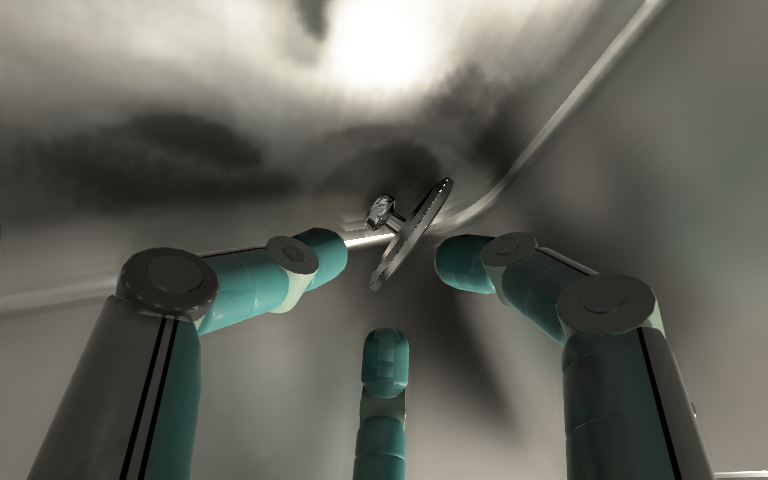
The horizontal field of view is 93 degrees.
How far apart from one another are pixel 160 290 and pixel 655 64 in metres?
0.190

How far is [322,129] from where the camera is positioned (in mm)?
140

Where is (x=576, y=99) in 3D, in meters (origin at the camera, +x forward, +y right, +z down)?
(0.178, 0.094, -0.068)

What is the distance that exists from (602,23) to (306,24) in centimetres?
11.8

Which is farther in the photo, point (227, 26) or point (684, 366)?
point (684, 366)

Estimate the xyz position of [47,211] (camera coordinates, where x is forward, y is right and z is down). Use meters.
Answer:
(0.127, -0.117, -0.010)

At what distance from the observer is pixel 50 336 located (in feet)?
0.522

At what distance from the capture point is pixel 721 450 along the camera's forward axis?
0.158 metres

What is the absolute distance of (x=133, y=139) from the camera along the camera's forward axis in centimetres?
11.6

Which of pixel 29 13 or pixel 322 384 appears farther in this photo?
pixel 322 384

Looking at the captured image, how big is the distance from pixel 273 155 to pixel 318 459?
136 millimetres

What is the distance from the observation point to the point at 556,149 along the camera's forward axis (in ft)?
0.642

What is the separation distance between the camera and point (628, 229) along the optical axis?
17.2 cm

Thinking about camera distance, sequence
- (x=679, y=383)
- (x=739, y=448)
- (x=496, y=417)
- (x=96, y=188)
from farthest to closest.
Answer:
(x=496, y=417)
(x=739, y=448)
(x=96, y=188)
(x=679, y=383)

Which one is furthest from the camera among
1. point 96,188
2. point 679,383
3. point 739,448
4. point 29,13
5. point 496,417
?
point 496,417

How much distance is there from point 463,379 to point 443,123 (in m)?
0.139

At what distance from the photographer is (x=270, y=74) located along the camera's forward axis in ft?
0.372

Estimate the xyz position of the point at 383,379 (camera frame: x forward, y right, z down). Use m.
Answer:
(0.134, 0.000, 0.051)

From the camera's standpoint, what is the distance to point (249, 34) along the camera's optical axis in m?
0.101

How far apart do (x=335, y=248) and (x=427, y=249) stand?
0.133m

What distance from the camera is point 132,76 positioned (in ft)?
0.327

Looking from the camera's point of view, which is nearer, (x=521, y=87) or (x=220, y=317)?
(x=220, y=317)

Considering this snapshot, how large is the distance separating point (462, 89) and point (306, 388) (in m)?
0.154
